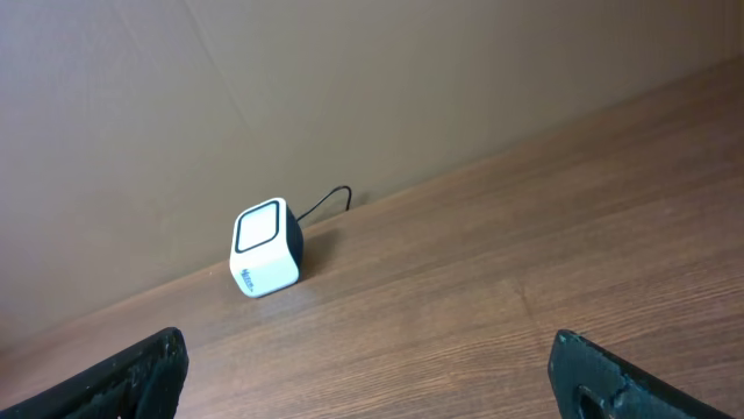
Quick check: width of the white barcode scanner near (267, 233)? Give it in centimetres. Answer: 11.0 centimetres.
Where along the depth axis is the white barcode scanner near (267, 233), counting from the camera? Give it in centimetres. Answer: 52.2 centimetres.
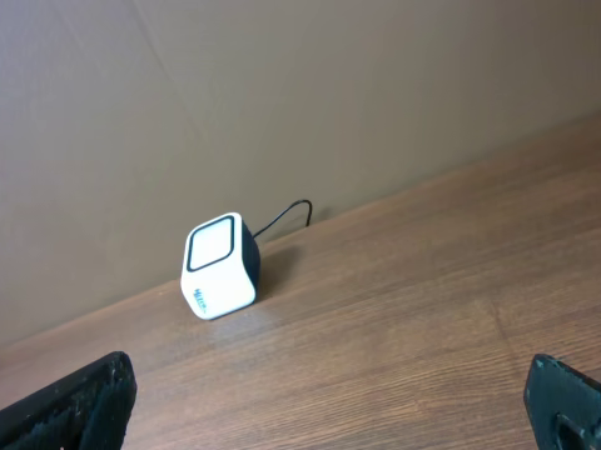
Where along the depth axis is the white barcode scanner near (222, 250), counting from the camera? Give it in centimetres. Answer: 52.2 centimetres.
